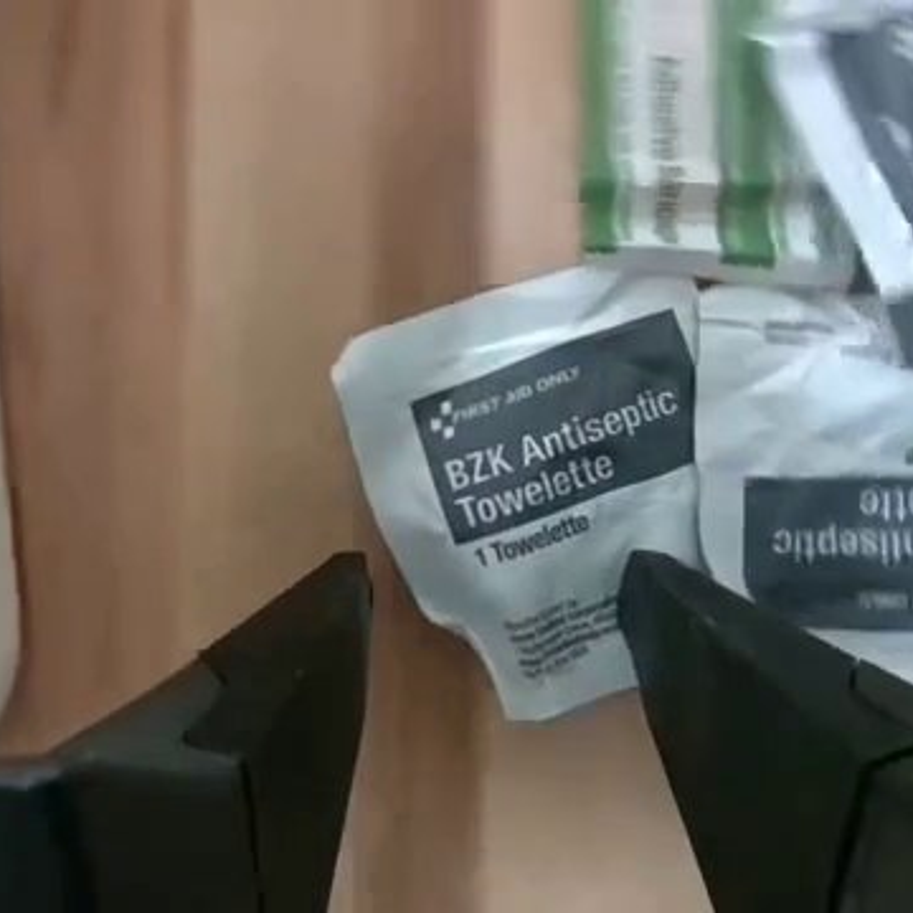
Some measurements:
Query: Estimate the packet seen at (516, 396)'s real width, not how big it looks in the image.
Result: I'd say 41 millimetres.
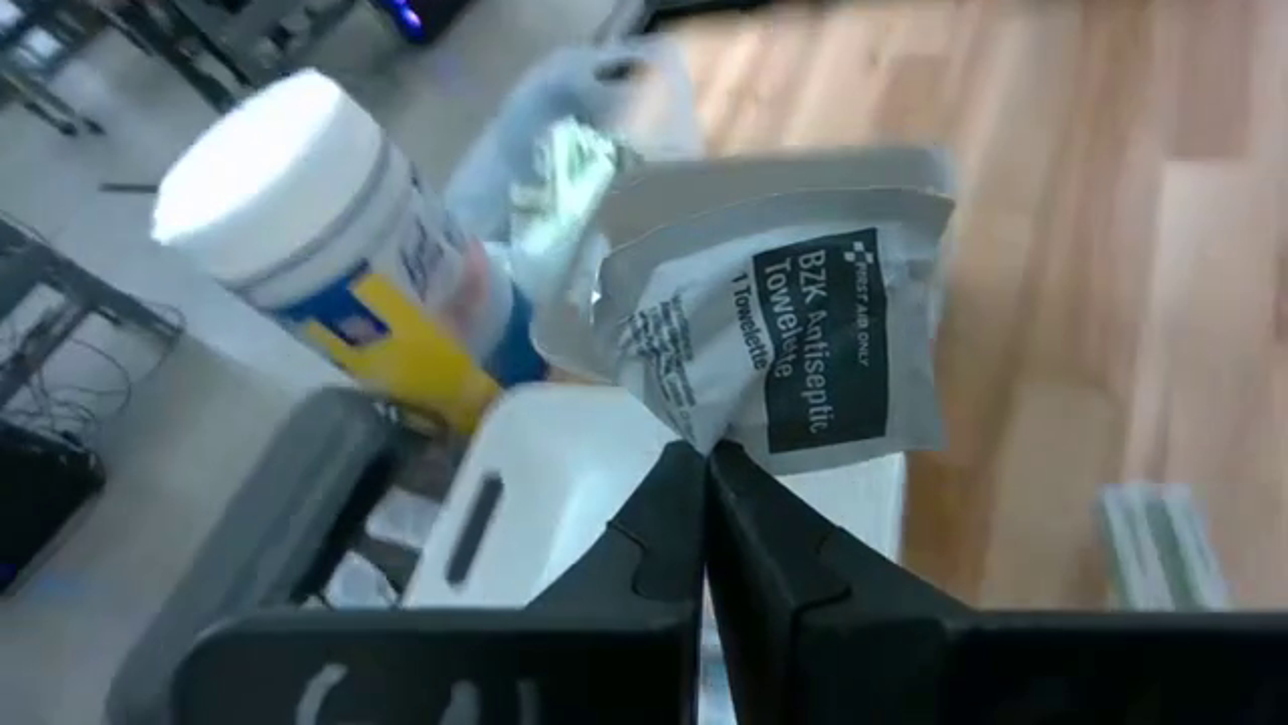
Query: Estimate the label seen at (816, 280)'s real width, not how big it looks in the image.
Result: I'd say 21 millimetres.
